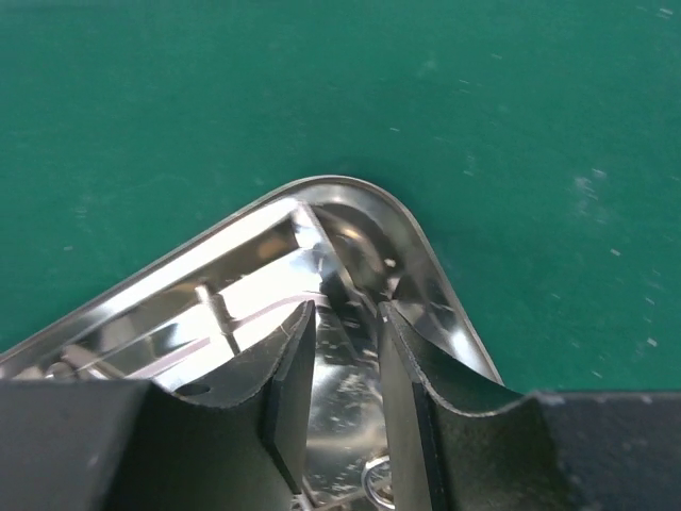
<question>Which lies at the greater depth: the spot at pixel (197, 344) or the spot at pixel (303, 371)? Reply in plain English.</question>
<answer>I'd go with the spot at pixel (197, 344).</answer>
<question>The spot at pixel (151, 343) or the spot at pixel (415, 450), which one's closer? Reply in plain English.</question>
<answer>That's the spot at pixel (415, 450).</answer>
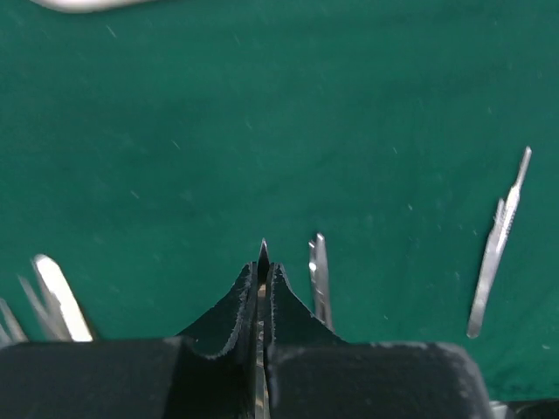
<question>Which lies at the greater depth: the spot at pixel (235, 92) or the spot at pixel (507, 311)? Reply in plain English.</question>
<answer>I'd go with the spot at pixel (507, 311).</answer>
<question>The spot at pixel (128, 156) or the spot at pixel (160, 366), which one's closer? Reply in plain English.</question>
<answer>That's the spot at pixel (160, 366).</answer>
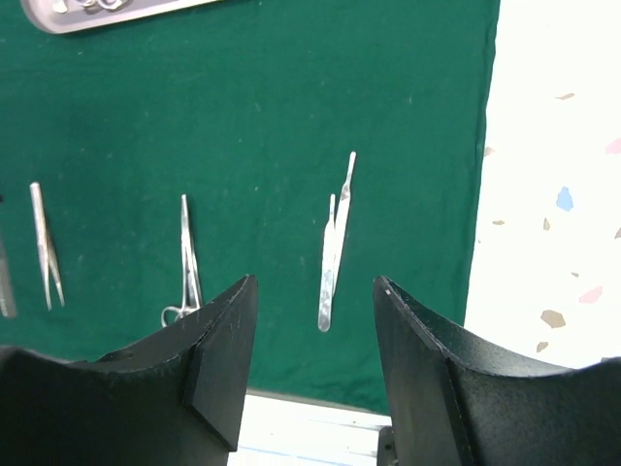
<question>Which lies at the greater depth: the spot at pixel (343, 60) or the spot at pixel (354, 428)? Reply in plain English.</question>
<answer>I'd go with the spot at pixel (354, 428).</answer>
<question>The spot at pixel (524, 65) or the spot at pixel (347, 445), which one's closer? Reply in plain English.</question>
<answer>That's the spot at pixel (524, 65).</answer>
